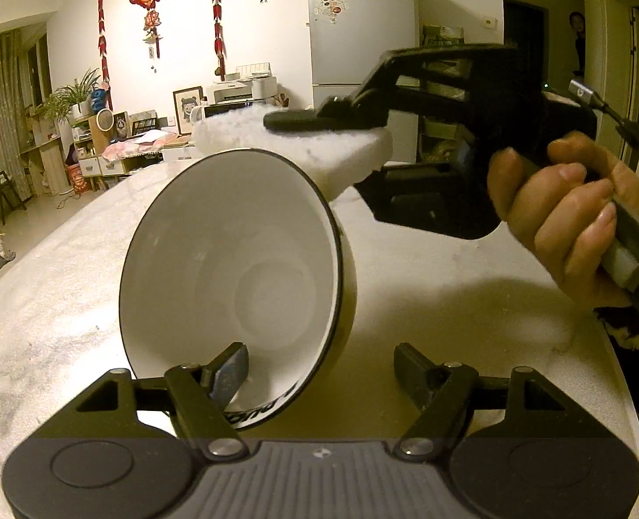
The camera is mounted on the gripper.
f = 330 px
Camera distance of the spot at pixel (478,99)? 12.2 cm
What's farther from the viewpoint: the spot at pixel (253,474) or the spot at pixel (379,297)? The spot at pixel (379,297)
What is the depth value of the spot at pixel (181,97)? 212.8 cm
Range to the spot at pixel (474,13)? 134.1 cm
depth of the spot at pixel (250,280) 15.6 cm
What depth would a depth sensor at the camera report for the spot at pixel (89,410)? 6.1 cm
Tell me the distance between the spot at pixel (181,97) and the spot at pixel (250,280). 254.9 cm
